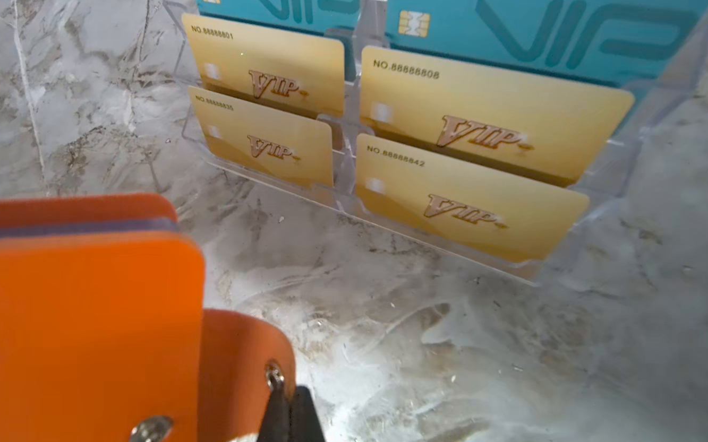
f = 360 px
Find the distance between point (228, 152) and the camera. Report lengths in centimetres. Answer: It's roughly 20.4 cm from the lens.
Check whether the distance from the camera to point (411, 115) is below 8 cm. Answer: nope
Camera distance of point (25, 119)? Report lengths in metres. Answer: It's 0.261 m away.
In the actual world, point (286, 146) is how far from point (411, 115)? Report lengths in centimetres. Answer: Somewhere around 6.4 cm.
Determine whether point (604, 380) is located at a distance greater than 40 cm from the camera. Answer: nope
